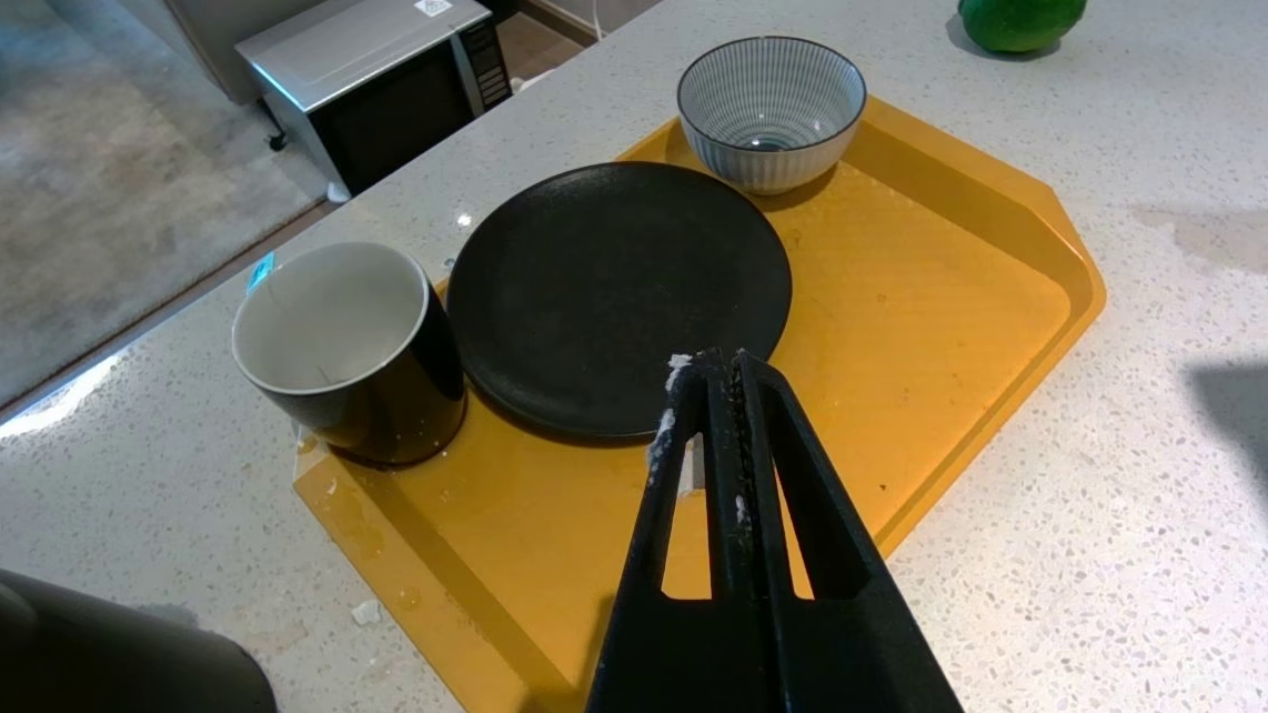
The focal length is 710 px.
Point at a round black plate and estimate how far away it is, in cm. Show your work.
Pixel: (623, 268)
Endpoints: (475, 387), (749, 203)
Size in pixels = sqrt((749 - 475)^2 + (387 - 203)^2) = 330 px
Physical size: about 20.7 cm
Depth = focal length * physical size / size in pixels = 710 * 20.7 / 330 = 44.5 cm
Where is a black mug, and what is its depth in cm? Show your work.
Pixel: (342, 334)
Endpoints: (311, 251), (382, 462)
Size in pixels = sqrt((382 - 311)^2 + (462 - 251)^2) = 223 px
Physical size: about 10.9 cm
Depth = focal length * physical size / size in pixels = 710 * 10.9 / 223 = 34.7 cm
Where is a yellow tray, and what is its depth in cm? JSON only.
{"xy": [949, 290], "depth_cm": 43.5}
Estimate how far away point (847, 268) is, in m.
0.449
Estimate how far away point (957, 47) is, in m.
0.556
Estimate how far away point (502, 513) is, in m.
0.374
